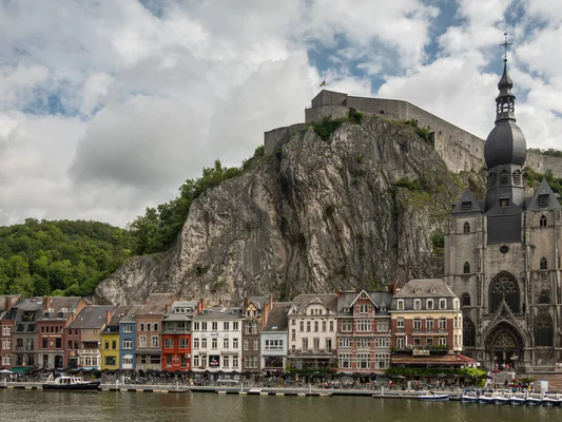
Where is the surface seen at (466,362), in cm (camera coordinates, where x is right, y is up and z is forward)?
(1751, -1428, 7853)

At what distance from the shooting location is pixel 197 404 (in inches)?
2669

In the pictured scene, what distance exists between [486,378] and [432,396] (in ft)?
33.2

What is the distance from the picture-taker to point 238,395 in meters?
76.1

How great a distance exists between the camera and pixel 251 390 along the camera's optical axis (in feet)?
250

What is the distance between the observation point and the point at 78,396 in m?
76.4

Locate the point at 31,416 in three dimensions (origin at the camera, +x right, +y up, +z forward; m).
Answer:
(-18.02, -14.80, 60.20)

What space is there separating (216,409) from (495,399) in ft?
76.2

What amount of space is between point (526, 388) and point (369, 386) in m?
14.0

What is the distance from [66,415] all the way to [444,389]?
3328 cm

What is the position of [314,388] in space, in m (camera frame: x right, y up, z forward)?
(3.10, -16.32, 76.48)

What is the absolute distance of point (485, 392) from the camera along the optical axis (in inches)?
2796

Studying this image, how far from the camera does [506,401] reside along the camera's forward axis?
69.3 meters

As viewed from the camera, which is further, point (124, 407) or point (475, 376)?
point (475, 376)

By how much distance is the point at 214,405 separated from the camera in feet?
220

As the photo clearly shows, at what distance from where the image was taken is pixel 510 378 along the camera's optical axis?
79438mm

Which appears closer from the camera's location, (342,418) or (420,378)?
(342,418)

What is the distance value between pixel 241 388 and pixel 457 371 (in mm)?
20063

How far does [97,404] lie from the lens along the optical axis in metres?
68.1

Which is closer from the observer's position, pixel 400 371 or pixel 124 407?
pixel 124 407

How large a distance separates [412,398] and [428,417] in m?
13.3
